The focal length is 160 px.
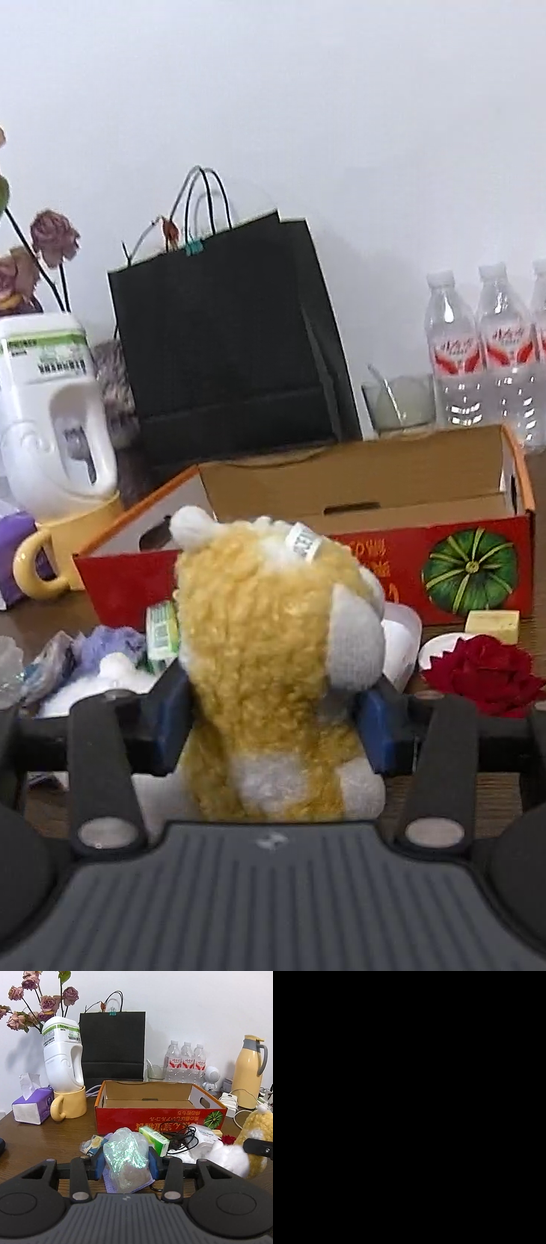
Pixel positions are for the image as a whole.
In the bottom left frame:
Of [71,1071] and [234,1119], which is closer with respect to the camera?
[71,1071]

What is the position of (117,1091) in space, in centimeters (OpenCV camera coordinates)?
(-6.5, -5.5, 54.0)

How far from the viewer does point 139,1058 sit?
0.57 m

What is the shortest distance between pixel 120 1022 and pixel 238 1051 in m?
0.63

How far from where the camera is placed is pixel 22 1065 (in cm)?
63.6

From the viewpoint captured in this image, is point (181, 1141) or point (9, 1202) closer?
point (9, 1202)

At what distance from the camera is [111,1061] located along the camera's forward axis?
1.873ft

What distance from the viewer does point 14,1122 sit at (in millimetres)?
370

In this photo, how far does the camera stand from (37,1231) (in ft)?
0.10

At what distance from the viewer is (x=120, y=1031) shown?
0.53 meters

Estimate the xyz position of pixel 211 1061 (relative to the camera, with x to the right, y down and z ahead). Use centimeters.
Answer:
(37.6, -22.9, 70.1)

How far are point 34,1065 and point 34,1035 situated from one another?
15.7 centimetres

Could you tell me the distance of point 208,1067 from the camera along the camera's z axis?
674 millimetres

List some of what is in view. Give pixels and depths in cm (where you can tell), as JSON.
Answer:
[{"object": "clear iridescent plastic bag", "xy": [126, 1154]}, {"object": "black cable", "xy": [180, 1139]}, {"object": "purple tissue pack", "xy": [32, 1105], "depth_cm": 34.4}, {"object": "green packet", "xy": [154, 1138], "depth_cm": 27.2}, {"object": "yellow mug", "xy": [70, 1105], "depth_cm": 40.0}, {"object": "black paper bag", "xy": [112, 1046], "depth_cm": 54.9}]

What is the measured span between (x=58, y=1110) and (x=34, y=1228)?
1.225ft

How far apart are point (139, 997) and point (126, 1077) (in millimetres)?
369

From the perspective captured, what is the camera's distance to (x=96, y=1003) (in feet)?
1.70

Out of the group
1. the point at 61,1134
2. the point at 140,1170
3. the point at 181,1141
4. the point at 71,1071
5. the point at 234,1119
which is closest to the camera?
the point at 140,1170
